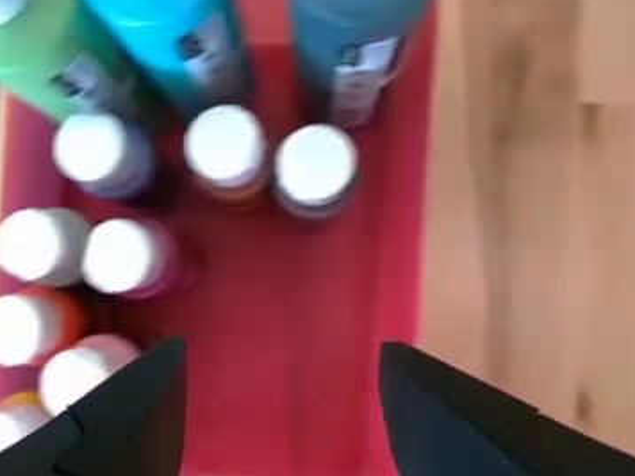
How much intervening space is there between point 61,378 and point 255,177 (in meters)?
0.109

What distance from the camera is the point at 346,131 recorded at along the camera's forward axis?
31.0 cm

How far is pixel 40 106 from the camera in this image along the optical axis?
0.215 m

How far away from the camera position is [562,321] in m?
0.309

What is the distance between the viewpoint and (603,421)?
1.003 feet

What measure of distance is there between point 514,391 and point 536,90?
0.507 ft

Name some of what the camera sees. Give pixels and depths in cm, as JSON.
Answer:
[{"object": "green bottle", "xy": [9, 25], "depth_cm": 17.2}, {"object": "teal bottle", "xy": [364, 15], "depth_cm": 17.9}, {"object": "light-blue bottle", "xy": [159, 15], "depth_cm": 18.0}]

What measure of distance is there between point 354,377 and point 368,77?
0.155 metres

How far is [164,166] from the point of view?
0.309 m

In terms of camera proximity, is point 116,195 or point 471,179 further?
point 471,179

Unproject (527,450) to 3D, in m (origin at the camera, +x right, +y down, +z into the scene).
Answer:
(0.023, 0.024, 0.068)

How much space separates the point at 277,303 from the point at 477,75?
0.518 ft

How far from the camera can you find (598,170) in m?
0.316

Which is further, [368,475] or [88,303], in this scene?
[368,475]

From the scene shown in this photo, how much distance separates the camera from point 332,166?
21.1 centimetres

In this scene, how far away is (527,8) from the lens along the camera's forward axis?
0.322m

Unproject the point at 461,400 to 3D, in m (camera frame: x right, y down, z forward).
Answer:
(0.019, 0.022, 0.082)

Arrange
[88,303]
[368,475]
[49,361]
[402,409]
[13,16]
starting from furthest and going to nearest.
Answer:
[368,475]
[88,303]
[49,361]
[13,16]
[402,409]
